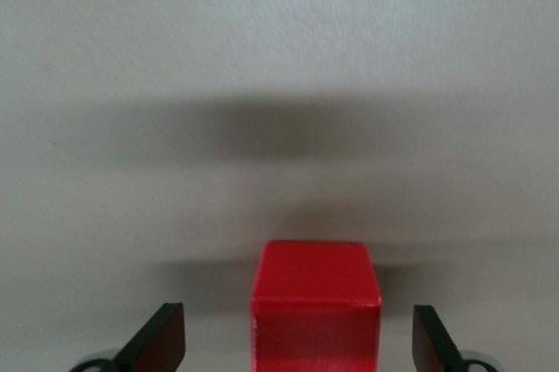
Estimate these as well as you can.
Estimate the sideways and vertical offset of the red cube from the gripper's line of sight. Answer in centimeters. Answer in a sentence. Before approaching the red cube, the arm must first move 0.7 cm right and 1.8 cm up.
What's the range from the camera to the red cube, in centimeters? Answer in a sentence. The red cube has a depth from the camera of 14.0 cm.
